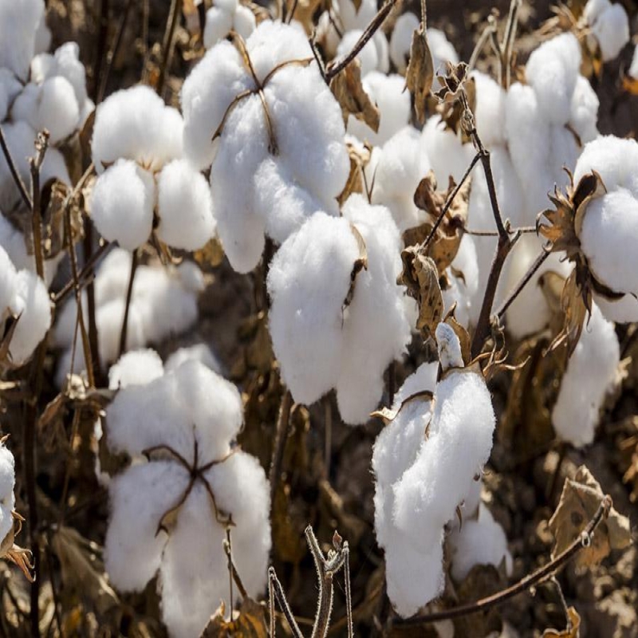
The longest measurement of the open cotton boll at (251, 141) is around 8.0 cm.
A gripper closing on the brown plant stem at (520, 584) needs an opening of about 0.4 cm.
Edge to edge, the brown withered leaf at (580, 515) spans 3.1 cm.
